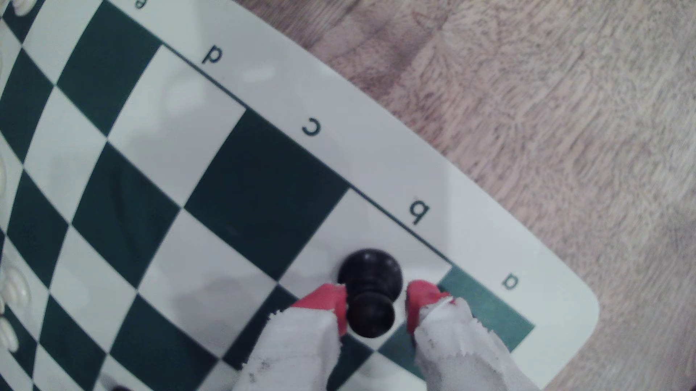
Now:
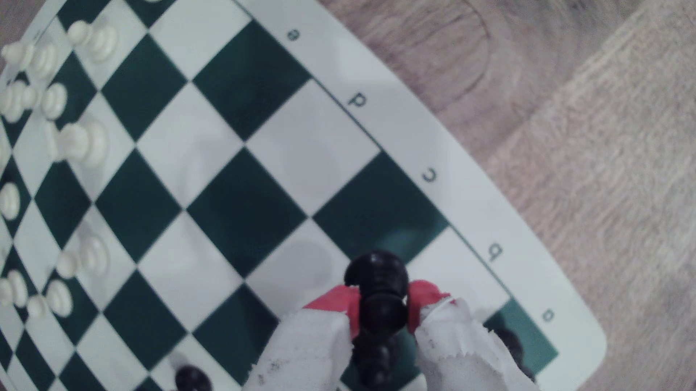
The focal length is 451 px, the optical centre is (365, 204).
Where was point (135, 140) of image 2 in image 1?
[23, 163]
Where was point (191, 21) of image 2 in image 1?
[50, 22]
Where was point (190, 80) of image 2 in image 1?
[54, 84]
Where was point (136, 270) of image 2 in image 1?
[50, 296]
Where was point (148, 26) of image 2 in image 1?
[19, 41]
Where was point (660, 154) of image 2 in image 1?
[636, 53]
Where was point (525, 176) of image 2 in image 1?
[447, 104]
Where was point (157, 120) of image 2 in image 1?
[33, 135]
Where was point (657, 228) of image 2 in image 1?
[648, 148]
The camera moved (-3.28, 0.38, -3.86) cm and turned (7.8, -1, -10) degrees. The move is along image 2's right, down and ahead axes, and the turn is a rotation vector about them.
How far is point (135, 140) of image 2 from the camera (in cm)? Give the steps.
In image 1: (23, 163)
Lens distortion: too large to triangulate
Depth ≈ 16.7 cm
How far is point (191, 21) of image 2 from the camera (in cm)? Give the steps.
In image 1: (50, 22)
Lens distortion: too large to triangulate
Depth ≈ 16.3 cm
